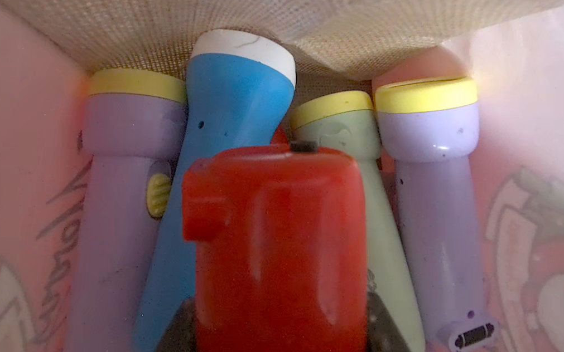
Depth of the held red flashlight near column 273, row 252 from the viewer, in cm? ~6.6 centimeters
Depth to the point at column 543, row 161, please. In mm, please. ~165 millimeters
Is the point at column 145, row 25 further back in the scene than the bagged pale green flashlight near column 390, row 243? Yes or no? no
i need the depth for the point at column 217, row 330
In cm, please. ~7.1 centimeters
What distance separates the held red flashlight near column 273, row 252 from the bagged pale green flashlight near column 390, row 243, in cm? ~12.7 centimeters
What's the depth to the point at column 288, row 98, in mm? ~155 millimeters
